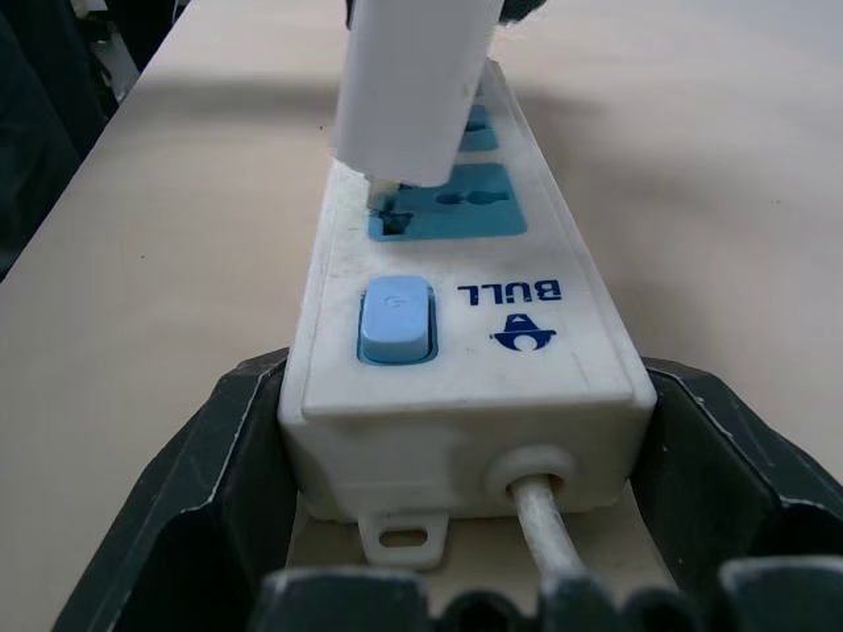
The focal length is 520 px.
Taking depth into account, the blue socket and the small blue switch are 0.038 meters apart.
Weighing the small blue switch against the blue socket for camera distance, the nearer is the small blue switch.
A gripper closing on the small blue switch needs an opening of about 0.010 meters.
